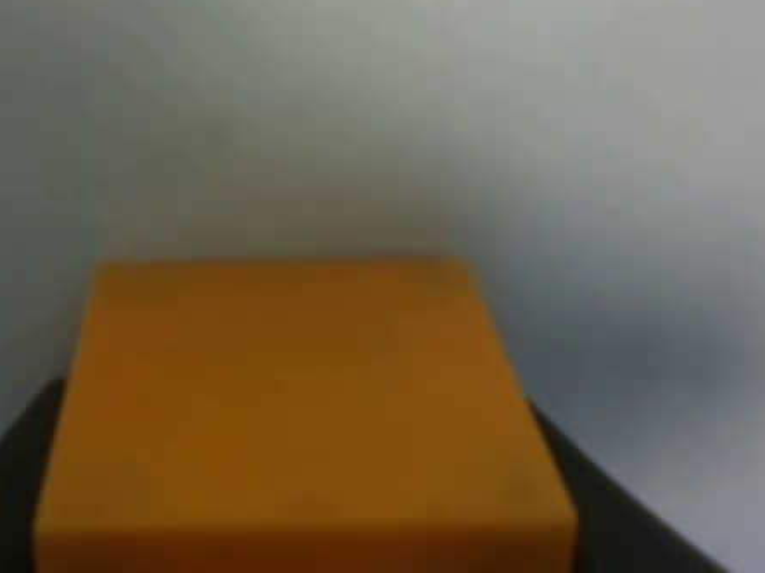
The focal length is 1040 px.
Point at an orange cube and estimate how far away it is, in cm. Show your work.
Position in the image: (271, 416)
Endpoints: (61, 416), (531, 416)
Apparent span = 531 - 61 = 470 px
True span ≈ 4.2 cm
Depth = focal length * true span / apparent span = 1040 * 4.2 / 470 = 9.3 cm
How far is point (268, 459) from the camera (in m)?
0.087
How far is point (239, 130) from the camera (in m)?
0.110
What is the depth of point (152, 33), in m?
0.105
